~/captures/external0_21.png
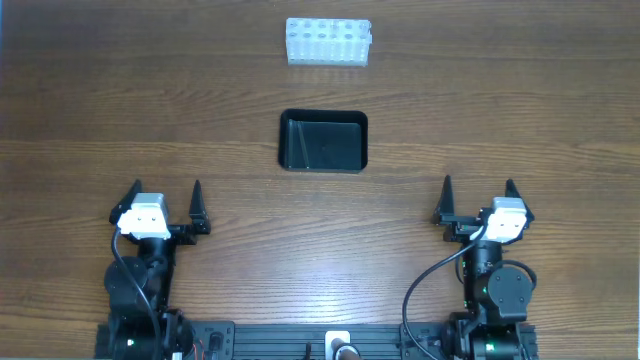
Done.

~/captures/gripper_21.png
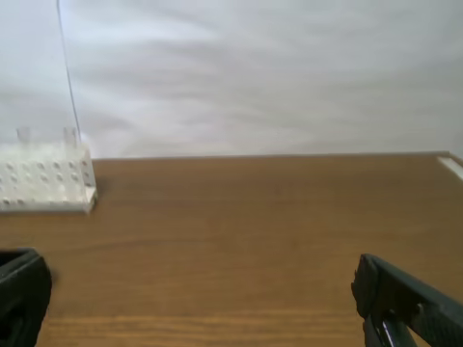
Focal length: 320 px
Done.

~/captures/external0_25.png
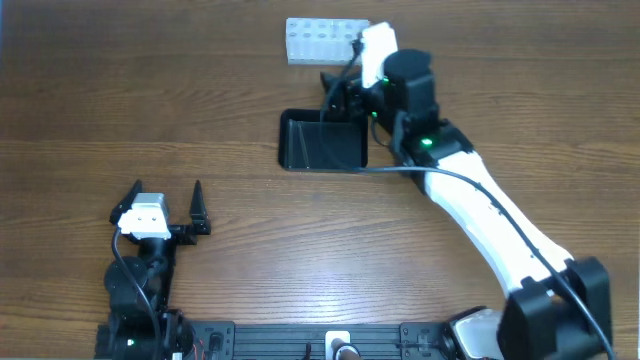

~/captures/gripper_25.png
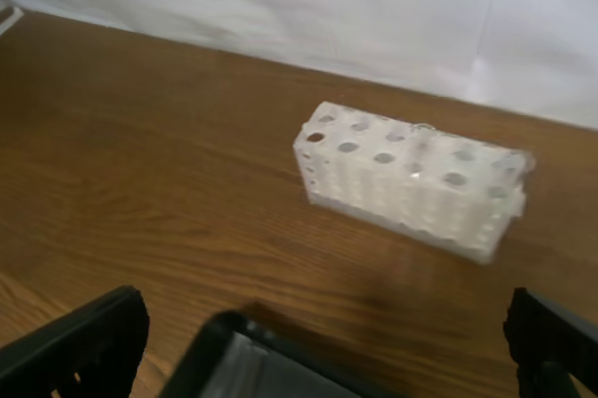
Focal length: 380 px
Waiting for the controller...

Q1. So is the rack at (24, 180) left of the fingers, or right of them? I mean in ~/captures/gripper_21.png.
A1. Left.

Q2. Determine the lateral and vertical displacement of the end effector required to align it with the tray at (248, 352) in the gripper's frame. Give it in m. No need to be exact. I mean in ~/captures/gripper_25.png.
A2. Left 0.07 meters, down 0.18 meters.

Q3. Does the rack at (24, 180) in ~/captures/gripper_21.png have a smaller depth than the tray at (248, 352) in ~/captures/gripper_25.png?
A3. Nope.

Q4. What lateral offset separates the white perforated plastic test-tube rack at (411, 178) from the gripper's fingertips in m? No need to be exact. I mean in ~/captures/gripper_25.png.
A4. Right 0.06 meters.

